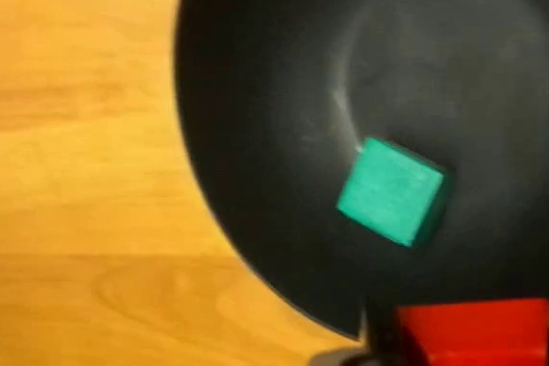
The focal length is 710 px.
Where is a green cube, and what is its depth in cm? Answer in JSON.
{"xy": [393, 193], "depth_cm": 28.4}
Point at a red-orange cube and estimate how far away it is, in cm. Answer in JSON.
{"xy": [493, 356], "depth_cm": 14.5}
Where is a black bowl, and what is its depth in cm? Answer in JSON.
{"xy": [509, 107], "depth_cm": 27.3}
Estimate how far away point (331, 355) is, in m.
0.142
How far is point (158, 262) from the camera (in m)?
0.410
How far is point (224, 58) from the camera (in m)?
0.276
